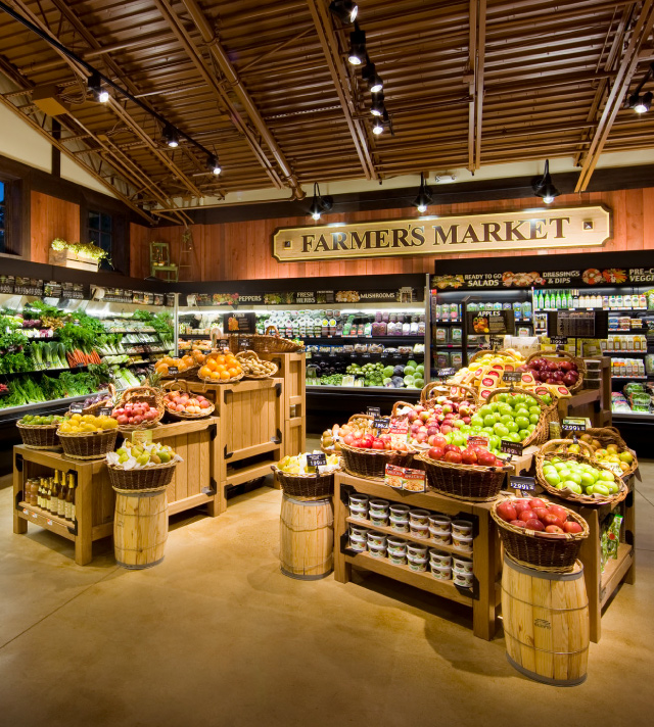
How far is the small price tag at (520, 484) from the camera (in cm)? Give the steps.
Edges: (509, 481), (535, 484)
True size ≈ 15.2 cm
Size in the image = sqrt((535 - 509)^2 + (484 - 481)^2) = 26 px
Focal length ≈ 490 px
Depth = focal length * true size / size in the image = 490 * 15.2 / 26 = 286.5 cm
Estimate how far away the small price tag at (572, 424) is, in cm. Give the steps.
Edges: (561, 424), (586, 424)
True size ≈ 17.6 cm
Size in the image = 586 - 561 = 25 px
Depth = focal length * true size / size in the image = 490 * 17.6 / 25 = 345.0 cm
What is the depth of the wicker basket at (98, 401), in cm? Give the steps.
Edges: (81, 413), (116, 390)
True size ≈ 37.9 cm
Size in the image = sqrt((116 - 81)^2 + (413 - 390)^2) = 42 px
Depth = focal length * true size / size in the image = 490 * 37.9 / 42 = 442.2 cm
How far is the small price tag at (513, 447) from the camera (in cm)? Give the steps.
Edges: (500, 445), (522, 450)
True size ≈ 14.4 cm
Size in the image = sqrt((522 - 500)^2 + (450 - 445)^2) = 23 px
Depth = focal length * true size / size in the image = 490 * 14.4 / 23 = 306.8 cm
